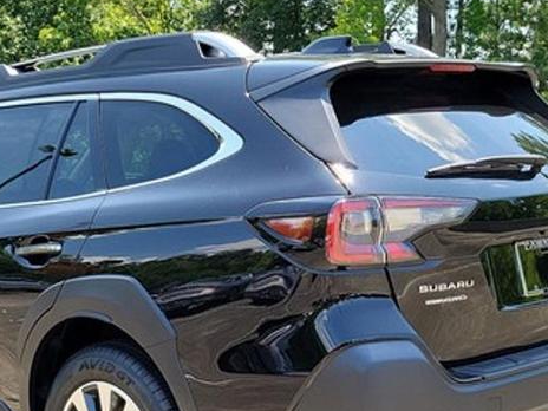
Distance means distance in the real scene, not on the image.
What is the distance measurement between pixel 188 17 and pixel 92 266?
36.6 meters

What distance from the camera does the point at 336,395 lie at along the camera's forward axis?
3.02 meters

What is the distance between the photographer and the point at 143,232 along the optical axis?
351 cm

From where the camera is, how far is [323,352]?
305 centimetres

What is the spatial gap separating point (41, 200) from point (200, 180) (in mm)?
815

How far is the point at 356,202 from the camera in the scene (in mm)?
3119

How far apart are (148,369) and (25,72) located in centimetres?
175

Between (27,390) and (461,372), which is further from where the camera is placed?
(27,390)

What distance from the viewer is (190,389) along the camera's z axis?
3.29m

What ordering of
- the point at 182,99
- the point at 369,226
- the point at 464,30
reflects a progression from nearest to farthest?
1. the point at 369,226
2. the point at 182,99
3. the point at 464,30

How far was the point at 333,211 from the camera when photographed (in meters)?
3.11

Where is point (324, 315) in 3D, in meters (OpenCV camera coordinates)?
(0.15, 0.33, 3.07)

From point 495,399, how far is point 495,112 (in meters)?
1.23

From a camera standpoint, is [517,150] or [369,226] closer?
[369,226]

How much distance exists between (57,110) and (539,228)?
1918 mm

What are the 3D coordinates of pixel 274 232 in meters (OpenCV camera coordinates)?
(0.00, 0.08, 3.18)

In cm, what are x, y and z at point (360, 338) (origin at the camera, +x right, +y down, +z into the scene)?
(25, 39, 303)

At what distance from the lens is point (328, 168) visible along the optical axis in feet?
10.6

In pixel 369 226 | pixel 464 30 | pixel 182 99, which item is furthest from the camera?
pixel 464 30

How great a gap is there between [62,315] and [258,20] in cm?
3386

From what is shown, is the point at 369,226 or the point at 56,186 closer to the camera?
the point at 369,226

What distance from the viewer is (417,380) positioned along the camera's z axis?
3.06m

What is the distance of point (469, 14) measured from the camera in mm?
29480
